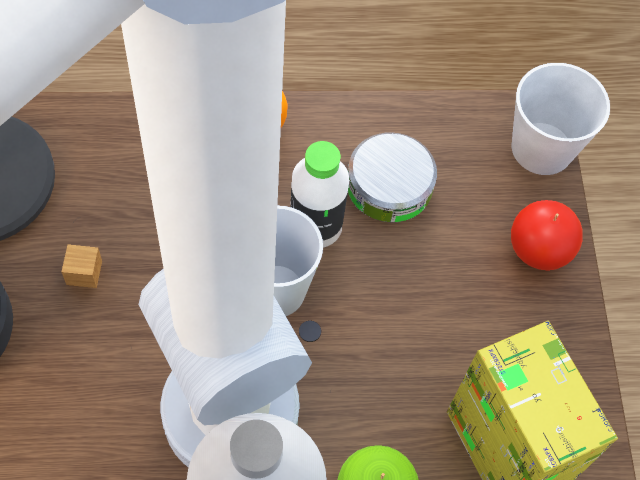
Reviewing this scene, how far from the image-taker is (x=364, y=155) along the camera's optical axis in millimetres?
1011

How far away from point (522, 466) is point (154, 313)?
30.1 cm

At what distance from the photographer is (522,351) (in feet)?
2.632

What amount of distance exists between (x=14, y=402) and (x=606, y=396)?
52.4 centimetres

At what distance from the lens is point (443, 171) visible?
1049mm

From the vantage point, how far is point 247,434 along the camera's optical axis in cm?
59.9

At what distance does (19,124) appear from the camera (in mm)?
1028

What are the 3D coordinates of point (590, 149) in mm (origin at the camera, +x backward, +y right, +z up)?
(-2094, 535, 179)

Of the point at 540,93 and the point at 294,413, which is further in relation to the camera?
the point at 540,93

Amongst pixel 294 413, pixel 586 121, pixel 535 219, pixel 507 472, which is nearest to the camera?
pixel 507 472

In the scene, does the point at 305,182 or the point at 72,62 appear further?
the point at 305,182

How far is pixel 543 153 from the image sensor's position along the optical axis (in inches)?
39.64

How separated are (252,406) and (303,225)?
208 mm

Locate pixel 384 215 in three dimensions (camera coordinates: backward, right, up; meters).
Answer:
(-1.004, 0.061, 0.023)

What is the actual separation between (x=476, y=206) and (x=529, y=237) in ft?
0.280

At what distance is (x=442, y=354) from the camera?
960 millimetres

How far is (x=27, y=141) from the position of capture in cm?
102.0
